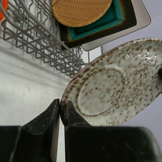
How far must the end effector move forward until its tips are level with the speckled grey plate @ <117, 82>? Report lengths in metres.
0.029 m
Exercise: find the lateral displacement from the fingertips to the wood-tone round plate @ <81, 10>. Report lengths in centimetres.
4.2 cm right
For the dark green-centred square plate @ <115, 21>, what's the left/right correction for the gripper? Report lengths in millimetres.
126 mm right
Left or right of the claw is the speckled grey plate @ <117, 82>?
Right
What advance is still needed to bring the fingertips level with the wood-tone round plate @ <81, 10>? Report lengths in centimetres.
34.0 cm
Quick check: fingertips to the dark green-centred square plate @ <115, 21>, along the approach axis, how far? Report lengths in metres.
0.278 m
